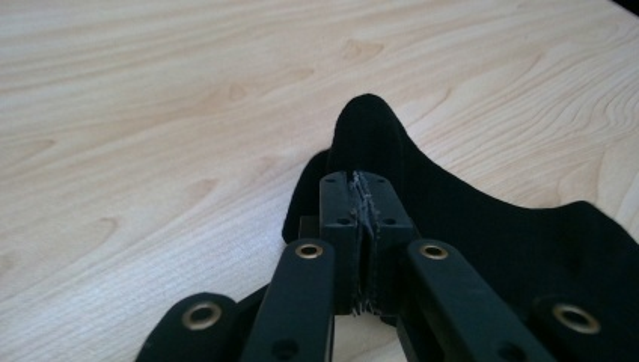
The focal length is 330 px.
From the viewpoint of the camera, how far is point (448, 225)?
0.15 metres

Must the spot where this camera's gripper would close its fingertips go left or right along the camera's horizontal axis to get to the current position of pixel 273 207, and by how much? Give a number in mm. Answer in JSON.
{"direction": "left", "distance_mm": 34}

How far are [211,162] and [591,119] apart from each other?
0.900 feet

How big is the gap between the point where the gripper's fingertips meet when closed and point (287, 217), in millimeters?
56

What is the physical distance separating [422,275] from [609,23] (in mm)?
419

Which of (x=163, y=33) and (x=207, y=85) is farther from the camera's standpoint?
(x=163, y=33)

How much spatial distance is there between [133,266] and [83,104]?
112mm

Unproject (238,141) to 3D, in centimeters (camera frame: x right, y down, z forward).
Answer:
(-4.8, -2.4, 19.4)

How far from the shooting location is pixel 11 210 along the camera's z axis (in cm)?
15.6

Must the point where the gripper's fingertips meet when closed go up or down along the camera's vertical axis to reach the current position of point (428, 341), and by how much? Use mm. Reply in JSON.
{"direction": "down", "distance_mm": 24}

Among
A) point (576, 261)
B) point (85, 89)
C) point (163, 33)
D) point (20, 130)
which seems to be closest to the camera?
point (576, 261)

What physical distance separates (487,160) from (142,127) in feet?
0.70

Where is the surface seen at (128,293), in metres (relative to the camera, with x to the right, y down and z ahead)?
(-0.084, 0.049, 0.143)

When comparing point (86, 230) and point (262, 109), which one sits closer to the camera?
point (86, 230)

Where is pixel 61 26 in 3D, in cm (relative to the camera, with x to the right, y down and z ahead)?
(-18.3, -10.9, 22.9)

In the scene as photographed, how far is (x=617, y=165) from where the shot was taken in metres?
0.22

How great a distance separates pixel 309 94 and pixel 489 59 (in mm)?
160

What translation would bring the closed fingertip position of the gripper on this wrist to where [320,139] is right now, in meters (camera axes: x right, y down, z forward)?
(-0.009, -0.033, 0.089)

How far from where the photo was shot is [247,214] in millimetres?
169

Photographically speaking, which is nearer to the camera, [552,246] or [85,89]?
[552,246]

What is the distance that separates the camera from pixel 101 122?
0.621ft

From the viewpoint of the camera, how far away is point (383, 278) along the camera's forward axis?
0.251 ft

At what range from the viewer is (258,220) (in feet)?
0.55

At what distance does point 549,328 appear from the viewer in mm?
53

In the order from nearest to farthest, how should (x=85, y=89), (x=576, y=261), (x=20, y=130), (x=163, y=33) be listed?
1. (x=576, y=261)
2. (x=20, y=130)
3. (x=85, y=89)
4. (x=163, y=33)

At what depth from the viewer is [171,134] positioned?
0.19 meters

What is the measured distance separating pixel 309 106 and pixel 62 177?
0.14 metres
